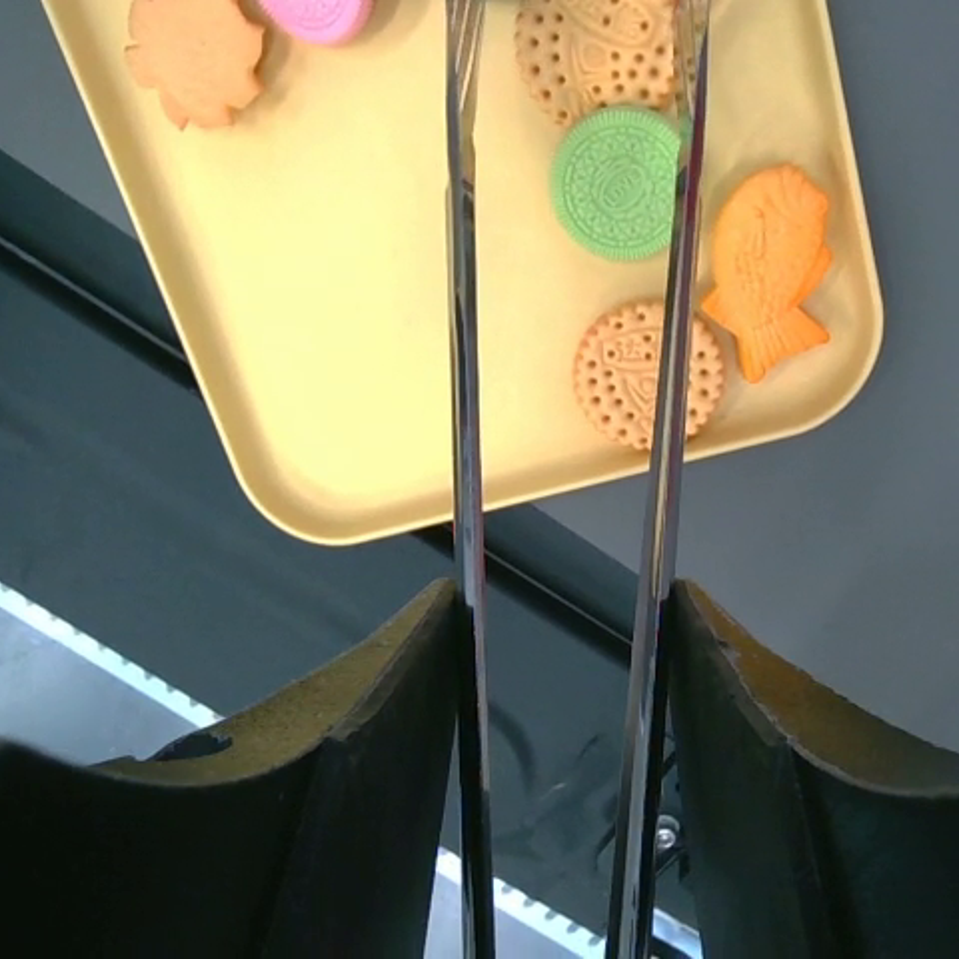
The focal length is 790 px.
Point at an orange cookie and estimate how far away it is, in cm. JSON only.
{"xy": [194, 50], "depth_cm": 23.1}
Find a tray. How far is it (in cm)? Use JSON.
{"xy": [292, 224], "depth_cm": 25.7}
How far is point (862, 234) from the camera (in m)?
0.229
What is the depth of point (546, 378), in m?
0.264
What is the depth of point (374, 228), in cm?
25.5
